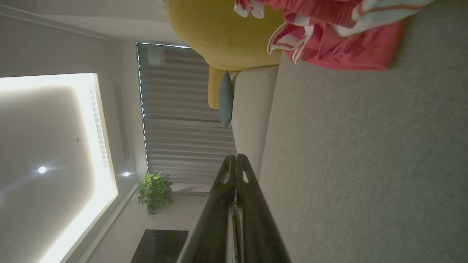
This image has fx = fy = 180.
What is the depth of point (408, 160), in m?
0.12
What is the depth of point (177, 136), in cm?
402.3
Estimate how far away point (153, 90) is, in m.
3.62
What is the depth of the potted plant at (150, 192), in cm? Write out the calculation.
Real size ≈ 75.8 cm
Opposite edges: (138, 203), (168, 178)
Size in pixels = sqrt((168 - 138)^2 + (203 - 178)^2) = 39 px
Depth = focal length * real size / size in pixels = 180 * 75.8 / 39 = 349.8 cm
